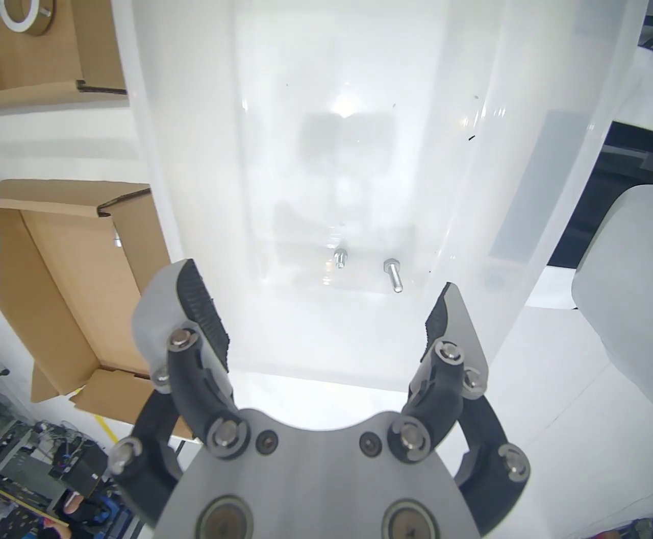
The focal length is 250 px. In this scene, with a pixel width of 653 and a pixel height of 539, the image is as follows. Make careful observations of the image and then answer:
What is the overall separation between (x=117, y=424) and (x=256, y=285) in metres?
2.949

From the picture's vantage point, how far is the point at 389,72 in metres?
0.156

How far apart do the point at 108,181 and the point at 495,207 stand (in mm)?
343

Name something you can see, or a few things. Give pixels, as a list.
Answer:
- clear plastic bin [459,168]

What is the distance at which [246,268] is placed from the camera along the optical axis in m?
0.250

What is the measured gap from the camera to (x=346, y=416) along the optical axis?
14.59 inches

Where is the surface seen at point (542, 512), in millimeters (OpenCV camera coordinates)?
(2557, 2729, 2370)

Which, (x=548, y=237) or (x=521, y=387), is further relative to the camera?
(x=521, y=387)

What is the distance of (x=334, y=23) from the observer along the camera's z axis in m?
0.146

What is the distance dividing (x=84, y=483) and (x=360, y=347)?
4.073m

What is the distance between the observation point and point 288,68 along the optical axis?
162mm

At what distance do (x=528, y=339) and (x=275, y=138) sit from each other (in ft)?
5.039

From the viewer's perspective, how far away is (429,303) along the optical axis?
0.245 m

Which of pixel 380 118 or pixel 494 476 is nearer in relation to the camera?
pixel 494 476

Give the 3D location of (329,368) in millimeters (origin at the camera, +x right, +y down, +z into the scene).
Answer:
(16, 124, 314)

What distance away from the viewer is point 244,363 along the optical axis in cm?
32.9

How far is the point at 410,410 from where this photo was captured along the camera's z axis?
7.2 cm

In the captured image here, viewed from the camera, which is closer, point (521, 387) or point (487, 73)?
point (487, 73)
